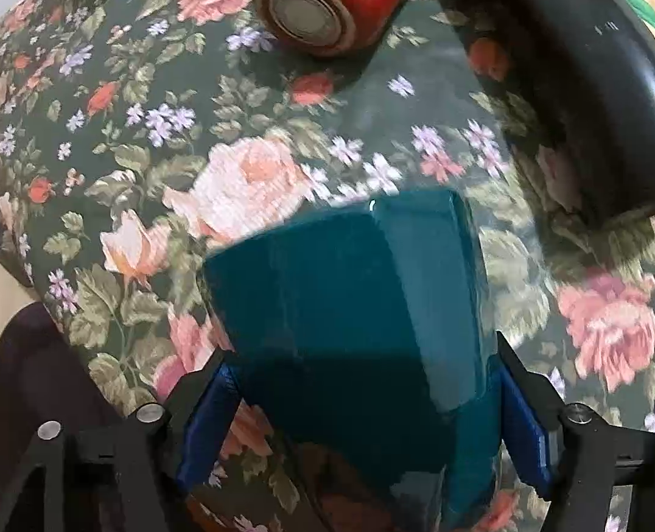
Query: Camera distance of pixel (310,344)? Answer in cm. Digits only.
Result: 7.3
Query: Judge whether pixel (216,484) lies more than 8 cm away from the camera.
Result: yep
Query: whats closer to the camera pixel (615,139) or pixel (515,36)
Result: pixel (615,139)
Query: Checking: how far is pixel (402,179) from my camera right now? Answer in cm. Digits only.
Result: 14.2
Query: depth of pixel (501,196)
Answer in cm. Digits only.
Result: 13.7
